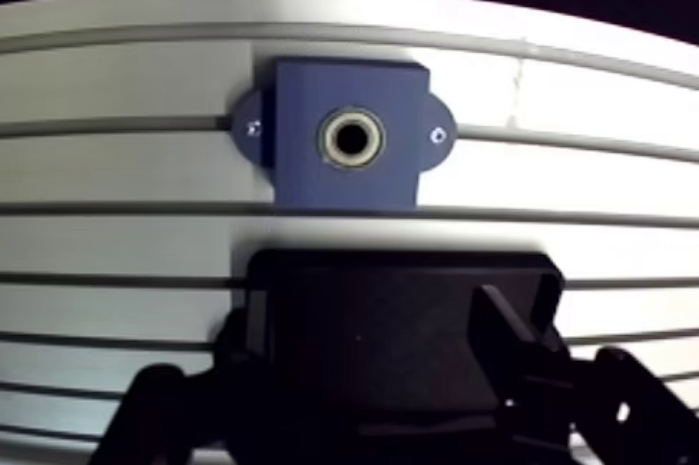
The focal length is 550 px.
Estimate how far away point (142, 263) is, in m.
0.328
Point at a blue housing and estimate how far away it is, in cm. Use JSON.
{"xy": [304, 175], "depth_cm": 27.5}
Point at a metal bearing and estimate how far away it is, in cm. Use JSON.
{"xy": [350, 138], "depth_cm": 26.6}
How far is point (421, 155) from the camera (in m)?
0.269
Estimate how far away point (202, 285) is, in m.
0.339
